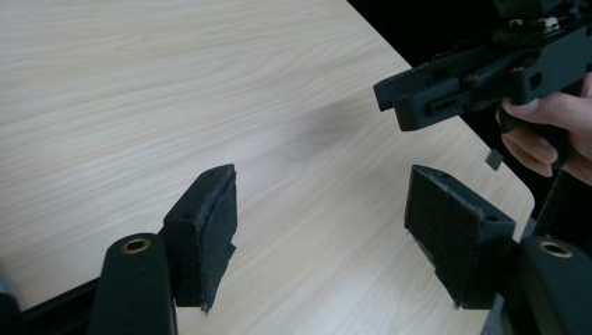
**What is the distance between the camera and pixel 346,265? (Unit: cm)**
27 centimetres

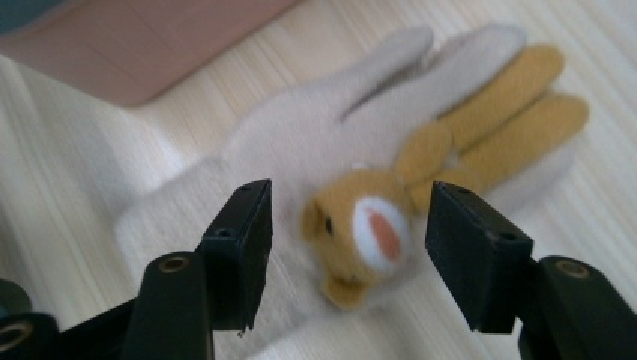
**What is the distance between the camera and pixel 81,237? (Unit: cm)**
17 centimetres

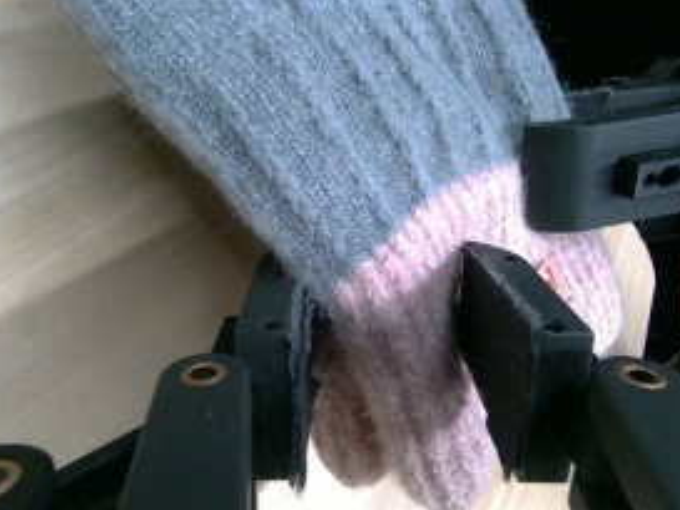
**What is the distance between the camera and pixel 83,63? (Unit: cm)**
13 centimetres

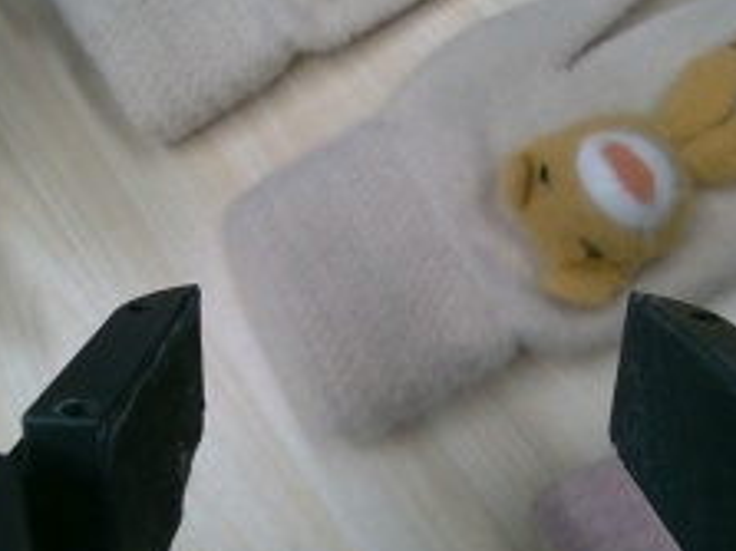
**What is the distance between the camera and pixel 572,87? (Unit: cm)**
20 centimetres

